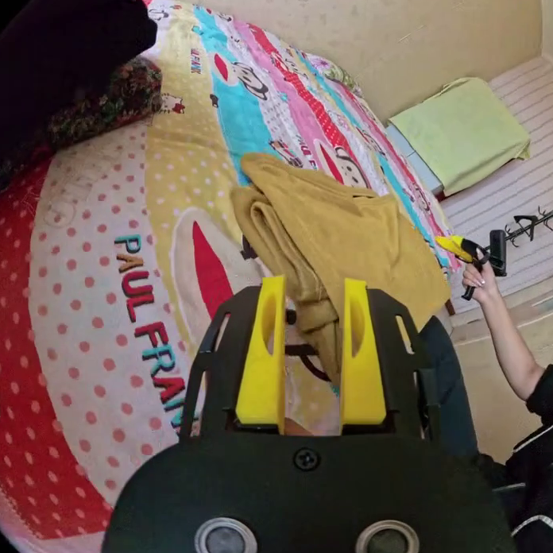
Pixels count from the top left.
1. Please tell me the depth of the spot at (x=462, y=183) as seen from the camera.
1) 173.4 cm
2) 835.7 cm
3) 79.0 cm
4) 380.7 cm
1
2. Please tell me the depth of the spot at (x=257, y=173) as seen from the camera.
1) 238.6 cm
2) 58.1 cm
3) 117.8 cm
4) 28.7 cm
4
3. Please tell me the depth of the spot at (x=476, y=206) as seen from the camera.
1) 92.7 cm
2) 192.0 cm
2
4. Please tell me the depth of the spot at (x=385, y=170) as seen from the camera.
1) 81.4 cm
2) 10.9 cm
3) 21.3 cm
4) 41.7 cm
1
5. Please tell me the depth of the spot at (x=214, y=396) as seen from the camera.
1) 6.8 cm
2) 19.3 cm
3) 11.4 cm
1
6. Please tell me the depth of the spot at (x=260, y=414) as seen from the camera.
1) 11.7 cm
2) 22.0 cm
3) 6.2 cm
3
